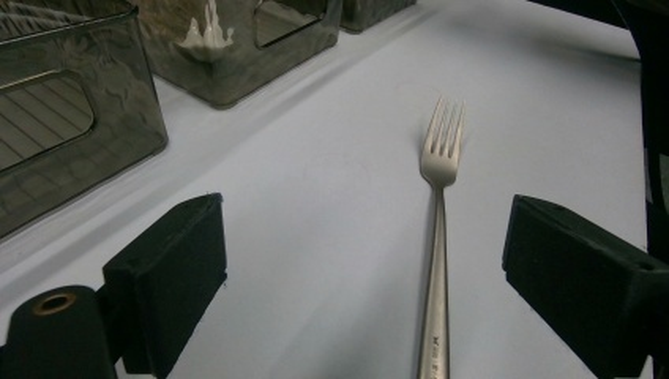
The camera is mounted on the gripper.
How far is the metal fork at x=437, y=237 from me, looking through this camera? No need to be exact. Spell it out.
Seven inches.
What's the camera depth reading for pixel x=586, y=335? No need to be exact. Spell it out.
Three inches.
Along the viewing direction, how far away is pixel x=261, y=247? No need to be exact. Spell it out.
Seven inches.
